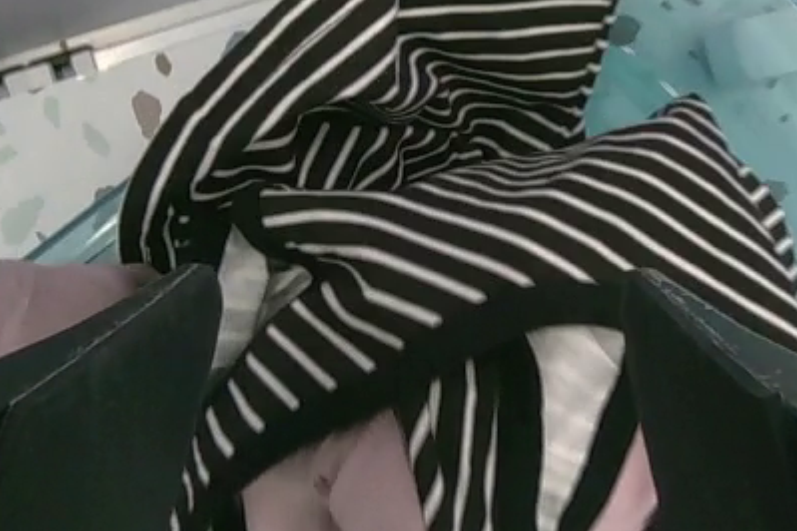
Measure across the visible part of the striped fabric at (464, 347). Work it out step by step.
True size ≈ 16.3 cm
Opposite edges: (220, 65), (600, 504)
Size in the image = √((600 − 220)² + (504 − 65)²) = 581 px
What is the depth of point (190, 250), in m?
0.247
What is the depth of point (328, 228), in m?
0.209
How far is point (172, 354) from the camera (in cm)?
12.1
